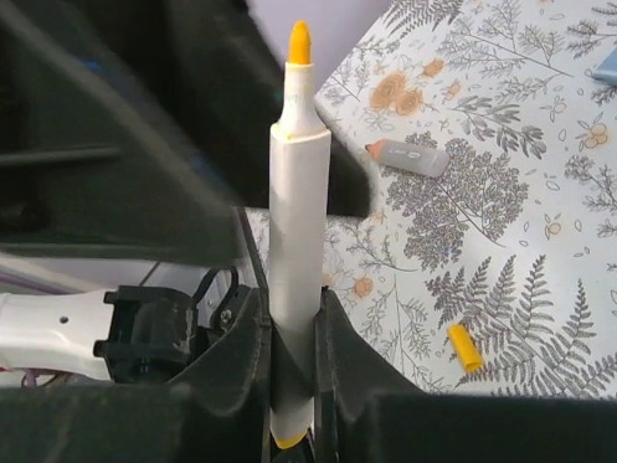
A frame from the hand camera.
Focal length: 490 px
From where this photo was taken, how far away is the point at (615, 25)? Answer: 342 millimeters
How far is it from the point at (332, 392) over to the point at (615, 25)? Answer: 380 millimeters
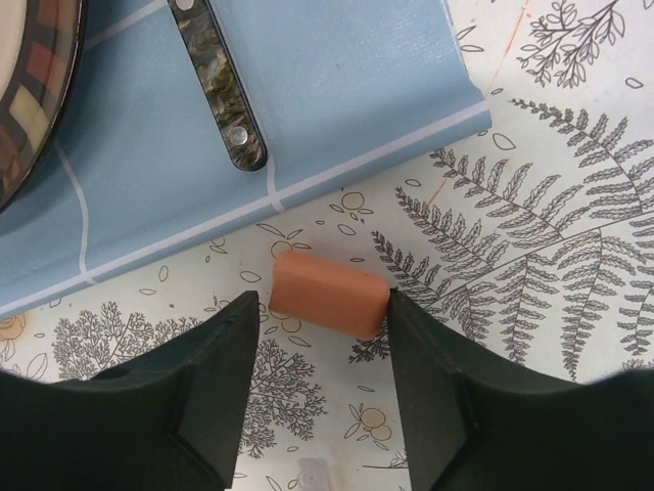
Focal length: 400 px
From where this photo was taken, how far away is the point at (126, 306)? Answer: 176 millimeters
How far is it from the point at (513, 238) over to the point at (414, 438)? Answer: 76 millimeters
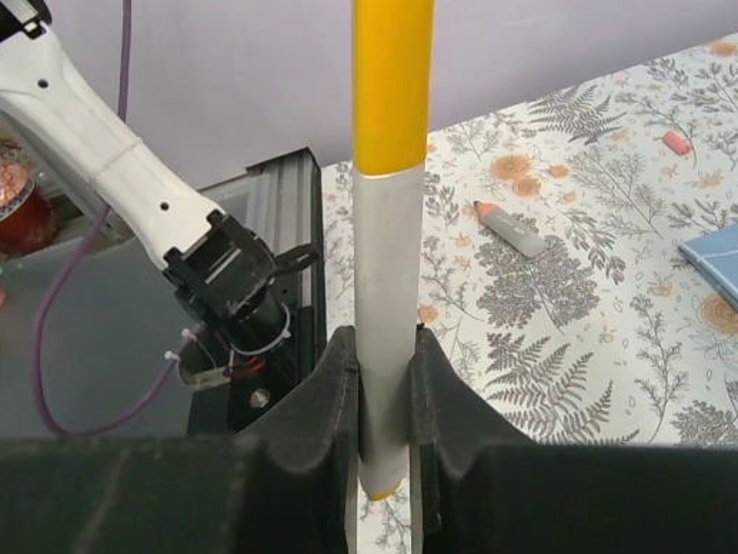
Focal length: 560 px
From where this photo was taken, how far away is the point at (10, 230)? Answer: 811 millimeters
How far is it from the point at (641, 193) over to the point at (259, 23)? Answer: 463 millimeters
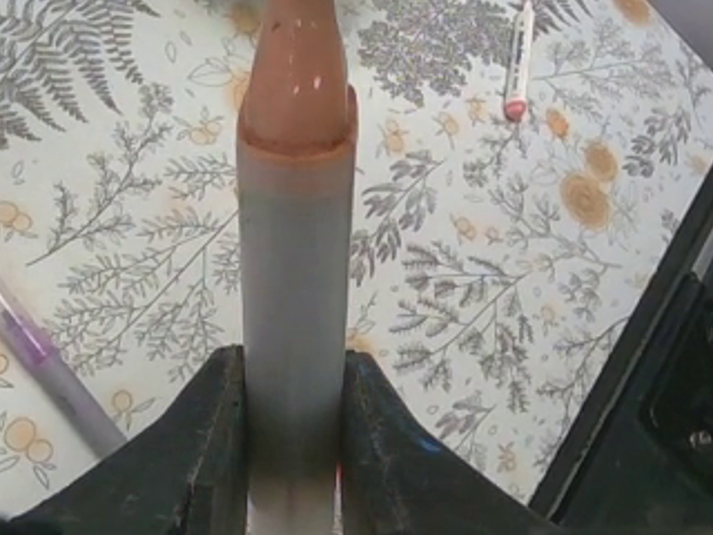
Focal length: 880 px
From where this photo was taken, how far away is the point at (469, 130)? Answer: 530 millimeters
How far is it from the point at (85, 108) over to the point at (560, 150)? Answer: 307 millimeters
